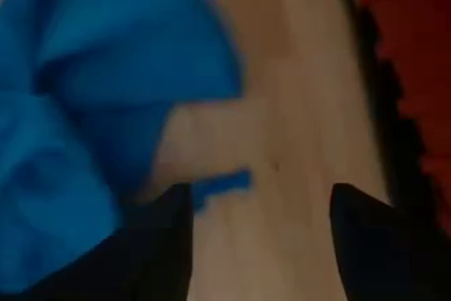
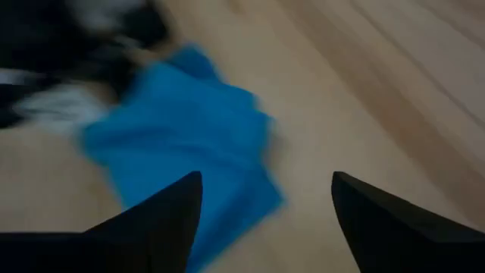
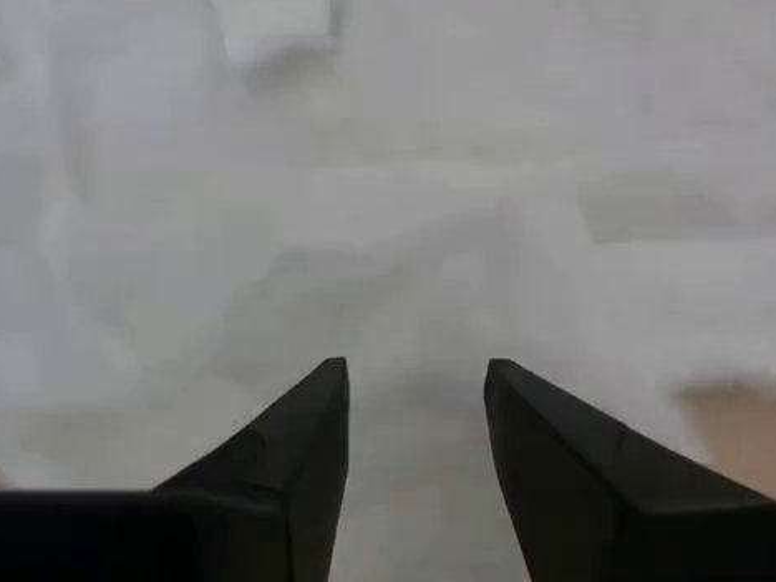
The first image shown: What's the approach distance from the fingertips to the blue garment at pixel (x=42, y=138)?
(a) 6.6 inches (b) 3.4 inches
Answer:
b
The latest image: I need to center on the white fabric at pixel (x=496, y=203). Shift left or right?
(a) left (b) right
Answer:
b
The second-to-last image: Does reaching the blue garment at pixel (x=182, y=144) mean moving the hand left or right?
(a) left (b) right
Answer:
a
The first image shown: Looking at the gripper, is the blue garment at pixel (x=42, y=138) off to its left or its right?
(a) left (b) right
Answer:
a
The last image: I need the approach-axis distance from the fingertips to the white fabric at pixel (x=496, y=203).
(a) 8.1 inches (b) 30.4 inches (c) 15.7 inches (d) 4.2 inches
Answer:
d
